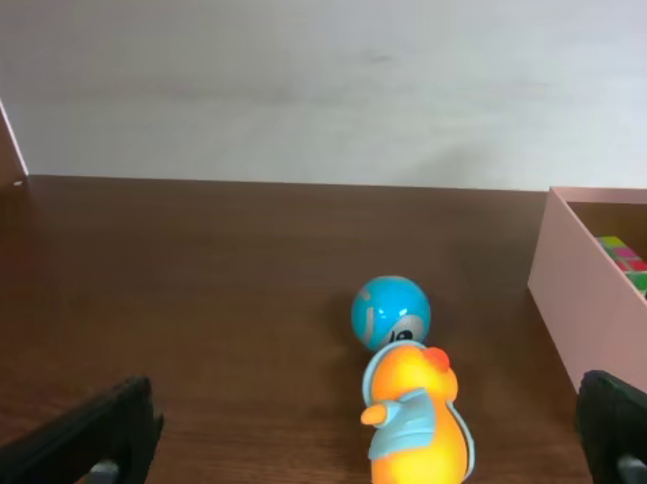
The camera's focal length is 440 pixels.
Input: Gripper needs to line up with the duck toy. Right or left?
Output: right
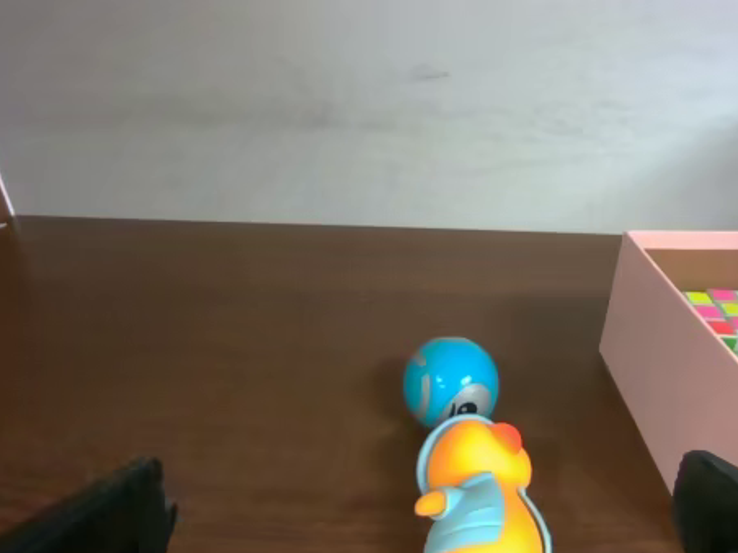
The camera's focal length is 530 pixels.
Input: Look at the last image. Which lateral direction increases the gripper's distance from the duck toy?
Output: left
